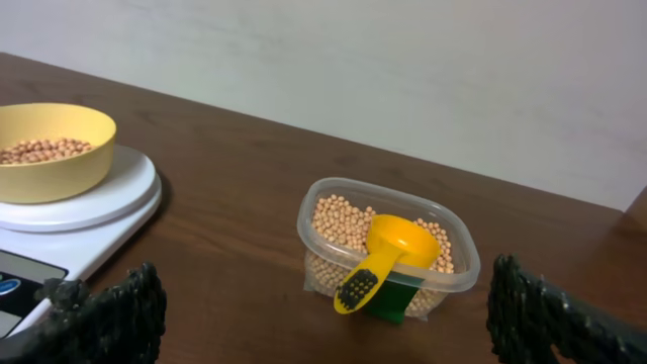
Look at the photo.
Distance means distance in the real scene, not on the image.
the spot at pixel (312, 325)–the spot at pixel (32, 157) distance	0.295 meters.
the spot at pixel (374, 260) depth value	0.245 meters.
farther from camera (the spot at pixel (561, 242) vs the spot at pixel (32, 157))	The spot at pixel (561, 242).
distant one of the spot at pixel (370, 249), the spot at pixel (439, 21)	The spot at pixel (439, 21).
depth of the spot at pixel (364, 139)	0.629 meters.
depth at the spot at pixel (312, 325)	0.274 meters.
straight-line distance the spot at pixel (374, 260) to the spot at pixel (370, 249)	0.041 meters.
